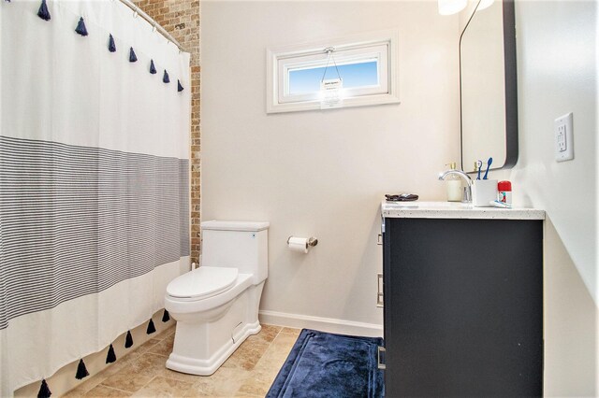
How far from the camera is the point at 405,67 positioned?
1.94m

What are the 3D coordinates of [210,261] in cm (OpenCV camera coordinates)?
(-66, 46, 214)

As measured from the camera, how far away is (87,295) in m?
1.49

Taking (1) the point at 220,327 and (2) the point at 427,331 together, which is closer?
(2) the point at 427,331

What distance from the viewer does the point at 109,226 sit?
1.62m

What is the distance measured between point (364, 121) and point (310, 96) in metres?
0.46

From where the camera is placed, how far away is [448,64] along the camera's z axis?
6.13ft

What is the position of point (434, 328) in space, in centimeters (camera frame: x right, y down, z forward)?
(47, 45, 101)

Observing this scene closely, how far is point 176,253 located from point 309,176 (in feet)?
3.78

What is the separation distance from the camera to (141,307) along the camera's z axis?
6.01 ft

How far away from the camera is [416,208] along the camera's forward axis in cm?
106

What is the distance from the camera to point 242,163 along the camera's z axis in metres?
2.30

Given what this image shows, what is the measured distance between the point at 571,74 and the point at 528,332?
809mm

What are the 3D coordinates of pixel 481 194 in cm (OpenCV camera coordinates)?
(75, -2, 119)

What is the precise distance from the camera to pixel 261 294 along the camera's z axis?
223 centimetres

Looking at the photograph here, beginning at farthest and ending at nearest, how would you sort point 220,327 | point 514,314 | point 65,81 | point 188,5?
point 188,5 → point 220,327 → point 65,81 → point 514,314

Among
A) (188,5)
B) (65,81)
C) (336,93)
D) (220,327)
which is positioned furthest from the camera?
(188,5)

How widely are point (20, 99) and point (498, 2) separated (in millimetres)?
2093

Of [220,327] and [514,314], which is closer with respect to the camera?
[514,314]

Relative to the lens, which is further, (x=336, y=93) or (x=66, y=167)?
(x=336, y=93)

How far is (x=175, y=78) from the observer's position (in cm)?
221

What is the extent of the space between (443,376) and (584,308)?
48 cm

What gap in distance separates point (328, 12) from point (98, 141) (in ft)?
5.72
